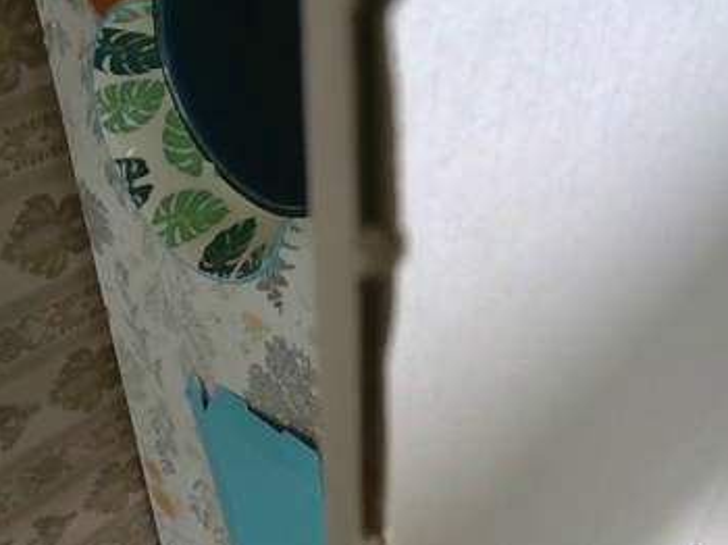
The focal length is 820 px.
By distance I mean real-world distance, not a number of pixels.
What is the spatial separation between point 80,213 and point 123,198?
0.280ft

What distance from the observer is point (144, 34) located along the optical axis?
34.8cm

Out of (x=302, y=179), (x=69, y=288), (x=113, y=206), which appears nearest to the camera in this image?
(x=302, y=179)

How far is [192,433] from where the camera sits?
61.1 cm

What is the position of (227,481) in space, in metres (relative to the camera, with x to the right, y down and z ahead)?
(-0.102, 0.156, 0.592)

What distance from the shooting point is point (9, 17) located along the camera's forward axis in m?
0.491

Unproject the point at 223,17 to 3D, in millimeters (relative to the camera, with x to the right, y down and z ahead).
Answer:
(-45, -80, 264)

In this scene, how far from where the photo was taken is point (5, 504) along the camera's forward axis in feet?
2.114

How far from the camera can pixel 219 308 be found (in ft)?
1.623

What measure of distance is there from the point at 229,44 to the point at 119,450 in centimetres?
54.0

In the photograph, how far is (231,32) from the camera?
0.882 ft

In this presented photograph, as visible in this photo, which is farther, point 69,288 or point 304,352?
point 69,288

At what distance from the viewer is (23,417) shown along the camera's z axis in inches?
24.47

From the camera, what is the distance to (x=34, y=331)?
1.956ft

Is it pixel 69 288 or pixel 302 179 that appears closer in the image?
pixel 302 179

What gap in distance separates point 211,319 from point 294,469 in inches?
4.22

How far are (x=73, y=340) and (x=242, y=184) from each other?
415mm

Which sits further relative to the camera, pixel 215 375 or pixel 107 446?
pixel 107 446

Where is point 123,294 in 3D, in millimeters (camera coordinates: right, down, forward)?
(-173, 16, 581)

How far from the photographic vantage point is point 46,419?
2.104 ft

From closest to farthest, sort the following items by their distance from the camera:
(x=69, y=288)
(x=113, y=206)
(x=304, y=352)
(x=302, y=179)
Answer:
(x=302, y=179) < (x=304, y=352) < (x=113, y=206) < (x=69, y=288)

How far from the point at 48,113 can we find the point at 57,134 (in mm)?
16

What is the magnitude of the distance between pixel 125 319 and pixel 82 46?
0.210 metres
